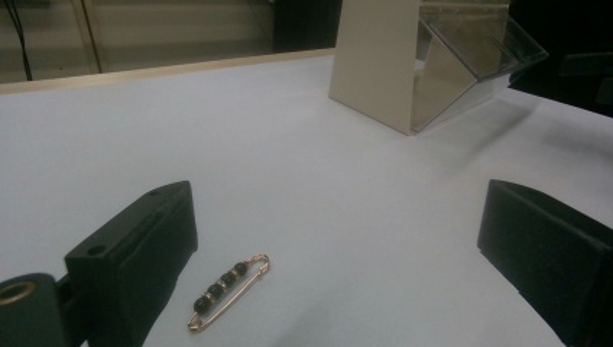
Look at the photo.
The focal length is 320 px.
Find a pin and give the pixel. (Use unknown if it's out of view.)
column 230, row 289
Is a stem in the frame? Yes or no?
No.
